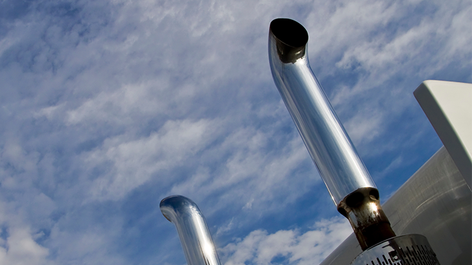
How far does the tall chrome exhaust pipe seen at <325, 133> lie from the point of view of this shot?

170.2 centimetres

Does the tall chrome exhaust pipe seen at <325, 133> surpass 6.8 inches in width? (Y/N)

N

